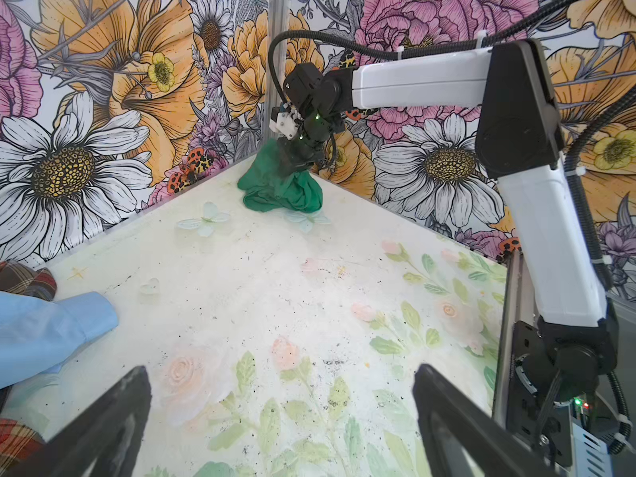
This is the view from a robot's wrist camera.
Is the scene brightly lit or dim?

The scene is brightly lit, with the tabletop and walls clearly visible.

Tell me the distance from the viewpoint to the spot at [260, 191]. Answer in a sentence.

The distance from the camera to the spot at [260, 191] is 63.4 centimeters.

What depth would a depth sensor at the camera report for the light blue cloth at [2, 326]? Answer in a sentence.

Measured from the camera, the light blue cloth at [2, 326] is 28.9 centimeters away.

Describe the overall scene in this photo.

A white and black robot arm reaches over a pale tabletop decorated with a faded floral pattern, with its end at a crumpled green cloth in the far corner. Light blue and plaid fabrics lie at the left edge. The walls behind are covered with large, colorful flower illustrations, and two dark gripper fingers show at the bottom.

Work out which of the spot at [426, 409] and the spot at [100, 271] is closer to the camera. Answer in a sentence.

Of the two, the spot at [426, 409] and the spot at [100, 271], the one nearest the camera is the spot at [426, 409].

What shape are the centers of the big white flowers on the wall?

Round

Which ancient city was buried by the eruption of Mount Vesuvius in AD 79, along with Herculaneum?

Pompeii was buried by that eruption.

Check whether the distance from the camera to the spot at [174, 449] exceeds 10 centimeters. (yes/no)

Yes.

